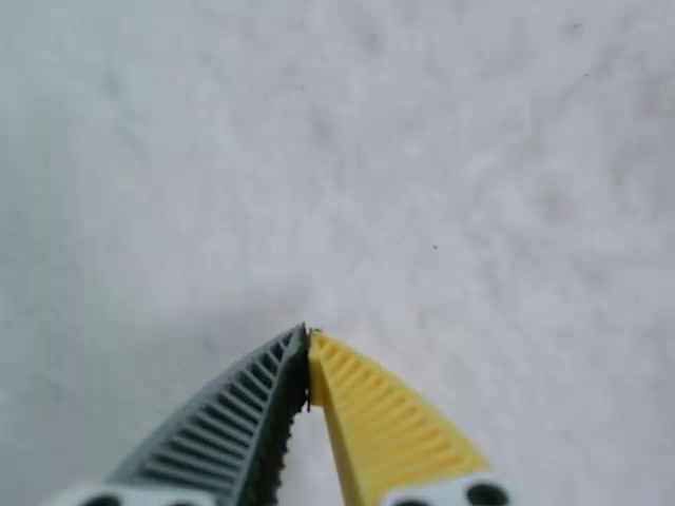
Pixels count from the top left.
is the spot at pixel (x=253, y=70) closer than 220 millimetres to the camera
yes
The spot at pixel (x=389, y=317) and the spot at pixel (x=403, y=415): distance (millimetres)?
46
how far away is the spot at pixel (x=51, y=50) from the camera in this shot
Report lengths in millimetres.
165
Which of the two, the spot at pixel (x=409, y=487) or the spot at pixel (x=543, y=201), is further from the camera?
spot at pixel (x=543, y=201)
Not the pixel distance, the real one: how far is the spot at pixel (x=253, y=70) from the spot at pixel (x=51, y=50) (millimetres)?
73
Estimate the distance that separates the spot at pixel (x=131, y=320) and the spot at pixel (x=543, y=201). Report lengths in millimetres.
130
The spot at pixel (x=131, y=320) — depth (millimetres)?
146
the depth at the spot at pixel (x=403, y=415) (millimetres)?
97
